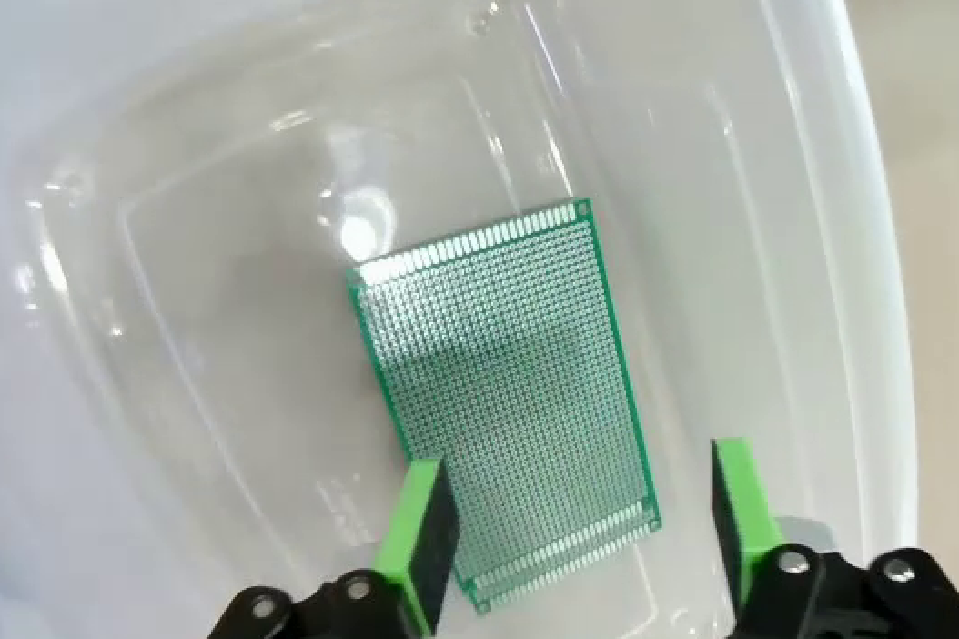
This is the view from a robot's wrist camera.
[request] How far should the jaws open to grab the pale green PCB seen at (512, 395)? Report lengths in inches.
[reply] I'd put it at 3.3in.
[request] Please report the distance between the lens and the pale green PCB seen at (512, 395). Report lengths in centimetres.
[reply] It's roughly 21.8cm from the lens.
